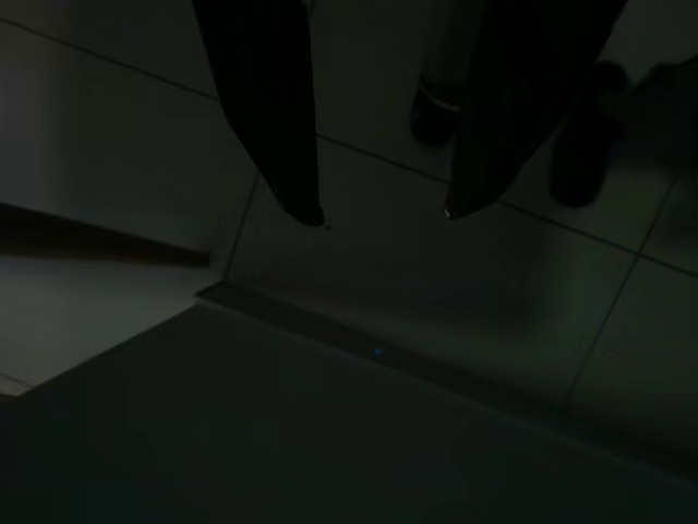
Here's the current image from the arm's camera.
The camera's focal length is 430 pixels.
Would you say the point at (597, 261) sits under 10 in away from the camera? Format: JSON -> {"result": false}
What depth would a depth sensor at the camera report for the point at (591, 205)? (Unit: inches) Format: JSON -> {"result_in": 24.7}
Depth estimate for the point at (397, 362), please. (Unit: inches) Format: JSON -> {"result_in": 25.5}
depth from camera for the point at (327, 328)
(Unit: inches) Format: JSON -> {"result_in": 26.4}
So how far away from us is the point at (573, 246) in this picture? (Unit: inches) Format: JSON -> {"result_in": 25.1}
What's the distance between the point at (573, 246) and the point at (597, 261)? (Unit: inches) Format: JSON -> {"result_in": 1.7}
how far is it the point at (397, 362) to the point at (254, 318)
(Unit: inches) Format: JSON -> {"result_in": 8.7}
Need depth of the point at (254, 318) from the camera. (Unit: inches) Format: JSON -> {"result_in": 23.4}
